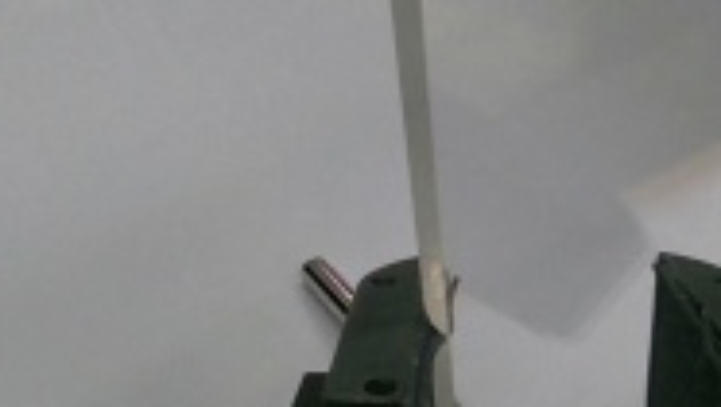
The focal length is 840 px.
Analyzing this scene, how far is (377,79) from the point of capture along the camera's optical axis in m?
0.205

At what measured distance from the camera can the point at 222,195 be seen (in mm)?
182

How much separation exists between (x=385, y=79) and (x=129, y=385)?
3.68 inches

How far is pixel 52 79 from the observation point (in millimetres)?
204

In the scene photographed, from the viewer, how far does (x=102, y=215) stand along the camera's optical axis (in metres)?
0.179

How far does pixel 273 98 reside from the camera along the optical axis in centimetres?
20.1

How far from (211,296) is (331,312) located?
0.077ft

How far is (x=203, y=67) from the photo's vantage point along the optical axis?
0.207m

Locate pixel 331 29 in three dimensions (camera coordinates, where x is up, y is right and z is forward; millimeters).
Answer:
(43, -6, 217)

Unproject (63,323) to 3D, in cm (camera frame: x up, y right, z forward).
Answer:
(-2.3, -5.5, 16.3)

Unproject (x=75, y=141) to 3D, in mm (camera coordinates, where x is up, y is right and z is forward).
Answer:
(13, -61, 192)

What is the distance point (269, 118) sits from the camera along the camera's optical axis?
0.197 metres

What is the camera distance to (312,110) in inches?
7.82

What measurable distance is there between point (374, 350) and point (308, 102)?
0.409 feet

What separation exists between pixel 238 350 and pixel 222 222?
31mm

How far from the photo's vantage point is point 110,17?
0.715 ft
